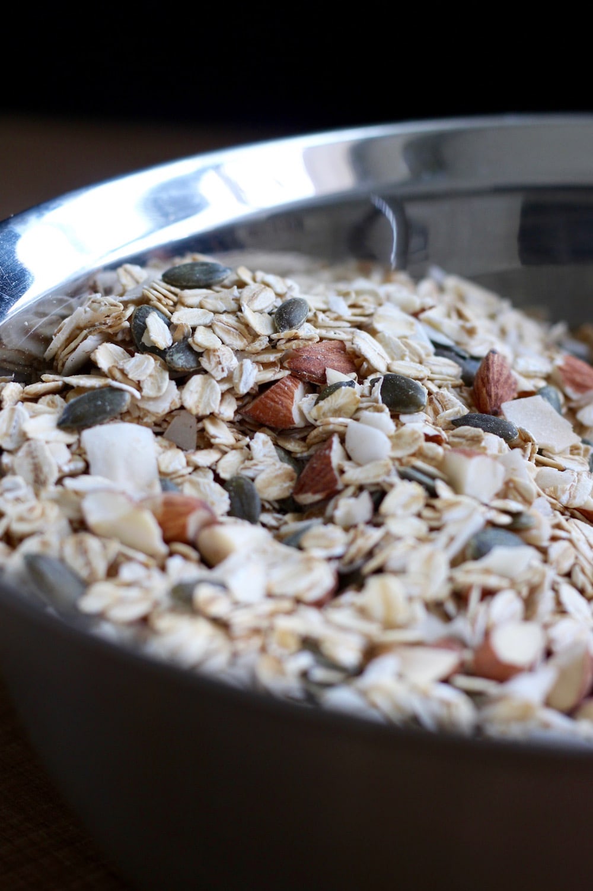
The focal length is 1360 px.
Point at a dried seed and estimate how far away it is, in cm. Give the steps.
Position in the image: (93, 408)
Edges: (57, 423), (129, 394)
Size in pixels = √((129 − 57)² + (423 − 394)²) = 78 px
True size ≈ 1.3 cm
Depth = focal length × true size ÷ size in pixels = 1360 × 1.3 ÷ 78 = 22.7 cm
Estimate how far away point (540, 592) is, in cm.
20.6
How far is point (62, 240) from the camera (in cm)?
26.9
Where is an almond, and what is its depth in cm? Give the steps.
Position in the image: (180, 515)
Edges: (140, 503), (217, 521)
Size in pixels = √((217 − 140)² + (521 − 503)²) = 79 px
True size ≈ 1.2 cm
Depth = focal length × true size ÷ size in pixels = 1360 × 1.2 ÷ 79 = 20.7 cm
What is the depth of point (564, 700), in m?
0.187
